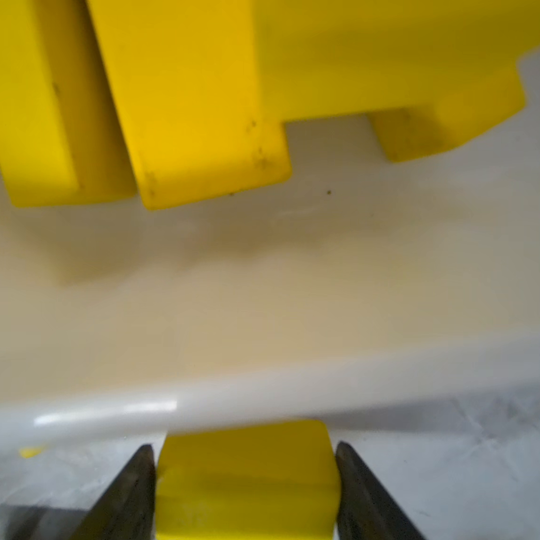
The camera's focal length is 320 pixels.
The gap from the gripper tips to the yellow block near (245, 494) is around 1.4 cm.
